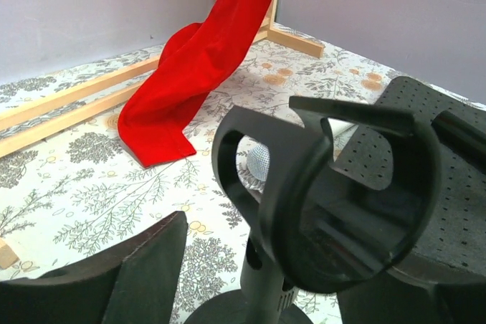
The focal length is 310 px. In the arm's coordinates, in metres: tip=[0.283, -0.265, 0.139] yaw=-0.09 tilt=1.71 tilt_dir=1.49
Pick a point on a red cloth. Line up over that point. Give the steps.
Red cloth: at (206, 49)
Where the gripper would land: (242, 314)
Offset right in the image: about -0.063 m
Offset up in the image: about 0.285 m
Image right, in the arm's axes = (cos(yaw), sin(yaw)) = (cos(-0.09), sin(-0.09)) = (0.996, -0.090)
Image up, in the arm's axes = (-sin(yaw), cos(yaw)) = (0.090, 0.996)
Move = offset right * image right + offset up * image up = -0.063 * (0.996, -0.090) + 0.285 * (0.090, 0.996) = (-0.037, 0.290) m
Target = tip + move = (0.283, -0.265) + (-0.037, 0.290) = (0.246, 0.025) m
Length of the move = sqrt((-0.037)^2 + 0.290^2) = 0.292 m
Lined up before the move (within 0.02 m)? 0.292 >= 0.02, so no
